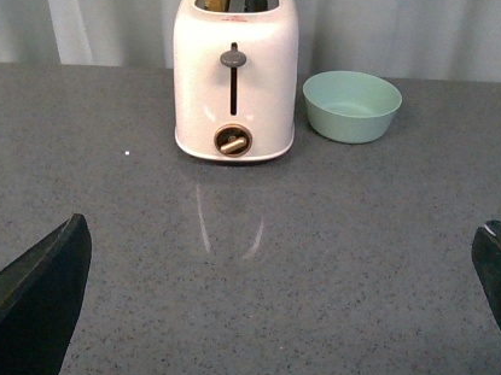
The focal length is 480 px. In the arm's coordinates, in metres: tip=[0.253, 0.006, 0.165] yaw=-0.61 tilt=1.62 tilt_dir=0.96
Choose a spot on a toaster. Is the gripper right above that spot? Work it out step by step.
Toaster: at (233, 54)
Where the gripper would land: below the image
Error right in the image ≈ -0.008 m
Error up in the image ≈ 0.341 m
Image right, in the arm's axes = (cos(yaw), sin(yaw)) = (cos(-0.61), sin(-0.61)) = (0.820, -0.573)
Image up, in the arm's axes = (-sin(yaw), cos(yaw)) = (0.573, 0.820)
Move = error right · image right + error up · image up = -0.008 · (0.820, -0.573) + 0.341 · (0.573, 0.820) = (0.189, 0.284) m
Goal = tip + move = (0.253, 0.006) + (0.189, 0.284) = (0.442, 0.290) m
Distance to move = √(0.189² + 0.284²) = 0.341 m
Lined up (within 0.02 m)? 0.341 ≥ 0.02, so no
